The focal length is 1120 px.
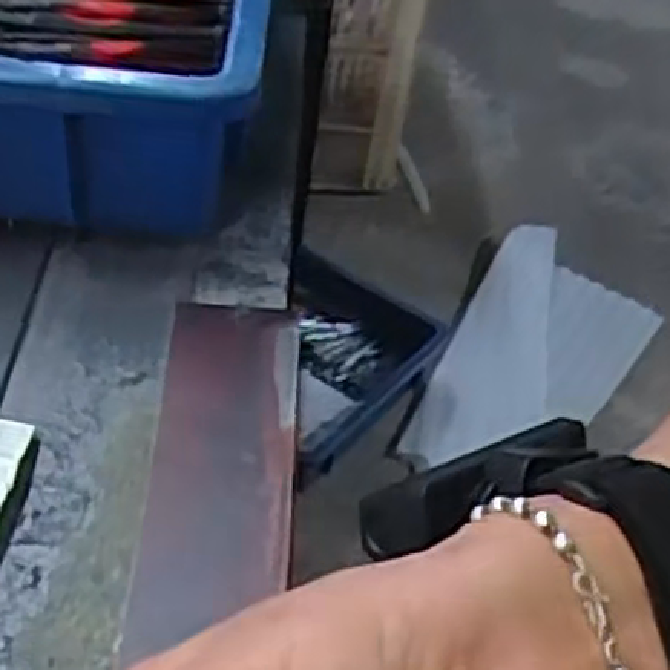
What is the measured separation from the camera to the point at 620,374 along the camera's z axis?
4.643 feet

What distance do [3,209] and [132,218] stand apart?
0.052 metres

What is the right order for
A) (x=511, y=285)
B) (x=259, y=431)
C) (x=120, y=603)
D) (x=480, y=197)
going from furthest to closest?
(x=480, y=197) > (x=511, y=285) > (x=259, y=431) > (x=120, y=603)

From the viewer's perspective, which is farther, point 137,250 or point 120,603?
point 137,250

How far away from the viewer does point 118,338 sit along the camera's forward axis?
42.4cm

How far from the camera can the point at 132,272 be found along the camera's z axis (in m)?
0.454

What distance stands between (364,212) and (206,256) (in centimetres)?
118.3

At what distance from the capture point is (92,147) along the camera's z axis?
0.428m

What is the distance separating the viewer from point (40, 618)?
327 millimetres

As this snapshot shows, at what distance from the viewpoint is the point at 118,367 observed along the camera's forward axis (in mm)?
411

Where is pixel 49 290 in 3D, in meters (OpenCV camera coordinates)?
(-0.111, -0.017, 0.436)

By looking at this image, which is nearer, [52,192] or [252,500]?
[252,500]

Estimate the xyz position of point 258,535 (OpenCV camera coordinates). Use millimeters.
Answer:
(-25, 65, 358)

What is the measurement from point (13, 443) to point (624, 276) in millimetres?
1374

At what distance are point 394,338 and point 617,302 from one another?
355mm

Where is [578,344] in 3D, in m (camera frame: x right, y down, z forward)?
(0.311, 0.014, 1.465)

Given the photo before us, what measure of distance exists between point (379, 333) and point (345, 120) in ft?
1.234

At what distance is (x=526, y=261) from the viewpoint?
1.558 meters

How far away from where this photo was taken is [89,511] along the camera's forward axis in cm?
35.7

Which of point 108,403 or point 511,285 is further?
point 511,285

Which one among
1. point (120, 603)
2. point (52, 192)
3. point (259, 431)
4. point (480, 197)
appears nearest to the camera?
point (120, 603)

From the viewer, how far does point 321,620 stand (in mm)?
221

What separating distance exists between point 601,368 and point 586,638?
1.214 meters
